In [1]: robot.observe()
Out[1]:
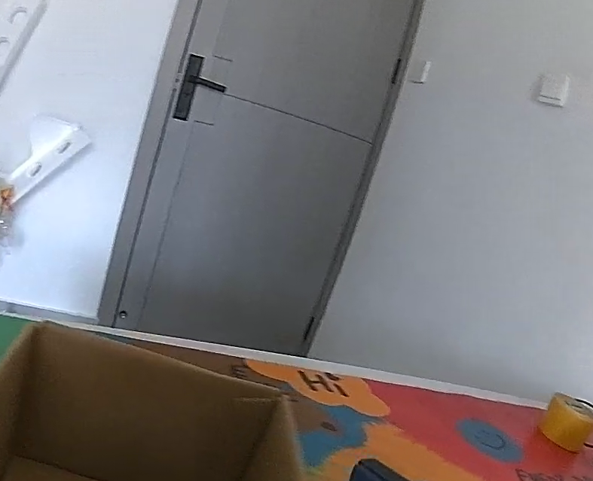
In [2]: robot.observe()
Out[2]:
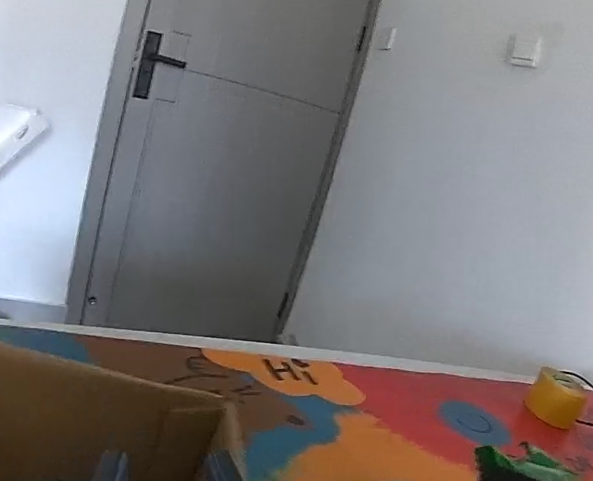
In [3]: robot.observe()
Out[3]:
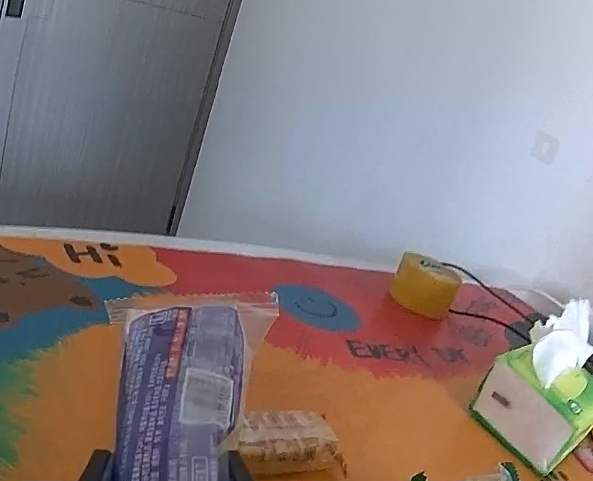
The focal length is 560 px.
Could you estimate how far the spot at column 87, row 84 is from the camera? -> About 5.9ft.
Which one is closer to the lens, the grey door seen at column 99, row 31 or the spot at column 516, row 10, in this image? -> The spot at column 516, row 10.
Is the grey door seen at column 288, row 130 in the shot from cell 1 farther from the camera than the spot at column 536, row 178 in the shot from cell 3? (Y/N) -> Y.
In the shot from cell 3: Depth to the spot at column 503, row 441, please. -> About 1.4ft.
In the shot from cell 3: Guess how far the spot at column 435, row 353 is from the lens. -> About 1.9ft.
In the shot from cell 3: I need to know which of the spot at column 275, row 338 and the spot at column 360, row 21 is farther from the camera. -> The spot at column 360, row 21.
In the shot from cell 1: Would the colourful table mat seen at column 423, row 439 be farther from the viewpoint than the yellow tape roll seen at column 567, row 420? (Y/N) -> N.
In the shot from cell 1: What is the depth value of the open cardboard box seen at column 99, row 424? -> About 1.0ft.
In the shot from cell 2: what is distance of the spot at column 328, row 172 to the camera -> About 7.1ft.
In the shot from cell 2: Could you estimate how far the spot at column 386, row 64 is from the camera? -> About 6.3ft.
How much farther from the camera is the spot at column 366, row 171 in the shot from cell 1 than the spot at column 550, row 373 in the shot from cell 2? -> 4.9ft.
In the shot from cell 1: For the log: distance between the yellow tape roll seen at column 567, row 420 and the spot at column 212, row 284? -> About 5.2ft.
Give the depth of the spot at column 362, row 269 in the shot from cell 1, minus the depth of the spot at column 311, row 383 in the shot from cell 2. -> 5.1ft.
